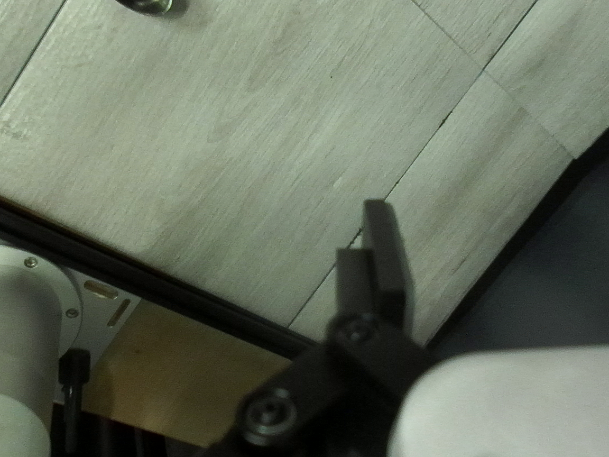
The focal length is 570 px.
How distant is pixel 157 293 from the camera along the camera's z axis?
0.487 m

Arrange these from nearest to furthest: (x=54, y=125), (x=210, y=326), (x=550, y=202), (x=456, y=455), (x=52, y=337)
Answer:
1. (x=456, y=455)
2. (x=52, y=337)
3. (x=54, y=125)
4. (x=210, y=326)
5. (x=550, y=202)

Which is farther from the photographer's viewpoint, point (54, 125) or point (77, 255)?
point (77, 255)

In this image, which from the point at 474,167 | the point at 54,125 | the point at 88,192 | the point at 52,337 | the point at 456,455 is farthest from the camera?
the point at 474,167

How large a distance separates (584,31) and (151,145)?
0.407 metres

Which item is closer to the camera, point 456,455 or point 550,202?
point 456,455

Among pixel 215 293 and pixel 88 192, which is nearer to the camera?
pixel 88 192

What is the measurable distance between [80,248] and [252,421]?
40.1 centimetres

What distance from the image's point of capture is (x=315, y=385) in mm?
103

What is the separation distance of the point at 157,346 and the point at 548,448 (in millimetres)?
495

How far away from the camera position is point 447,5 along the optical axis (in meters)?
0.468

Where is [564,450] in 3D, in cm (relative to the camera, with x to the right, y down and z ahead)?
(3.2, 2.7, 6.9)

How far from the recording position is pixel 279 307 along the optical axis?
552 mm

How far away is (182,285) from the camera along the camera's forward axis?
0.502 m

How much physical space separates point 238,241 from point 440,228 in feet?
0.674

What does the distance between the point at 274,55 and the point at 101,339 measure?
11.24 inches

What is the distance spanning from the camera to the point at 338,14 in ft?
1.459

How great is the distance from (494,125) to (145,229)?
1.096 feet

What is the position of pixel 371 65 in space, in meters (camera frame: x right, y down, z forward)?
(0.057, -0.137, 0.471)

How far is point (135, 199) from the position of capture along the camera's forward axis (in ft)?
1.516

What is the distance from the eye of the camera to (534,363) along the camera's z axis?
80 mm

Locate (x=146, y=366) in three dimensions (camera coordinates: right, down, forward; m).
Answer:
(-0.147, 0.128, 0.535)

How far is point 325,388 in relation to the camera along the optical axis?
0.102 meters
